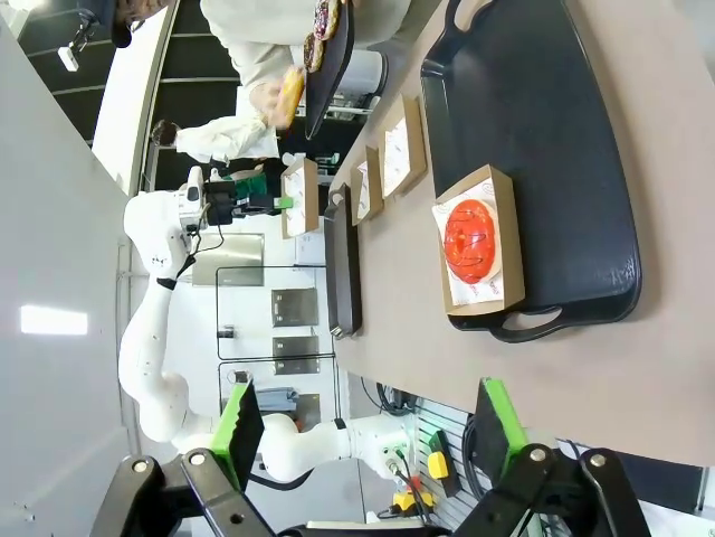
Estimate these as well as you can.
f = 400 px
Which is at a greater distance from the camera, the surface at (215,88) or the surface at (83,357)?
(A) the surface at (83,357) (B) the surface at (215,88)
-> B
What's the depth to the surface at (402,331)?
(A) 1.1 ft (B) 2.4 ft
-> B
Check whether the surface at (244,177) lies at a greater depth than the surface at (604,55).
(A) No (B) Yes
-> B
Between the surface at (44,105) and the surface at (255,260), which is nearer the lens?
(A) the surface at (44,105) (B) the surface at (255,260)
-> A
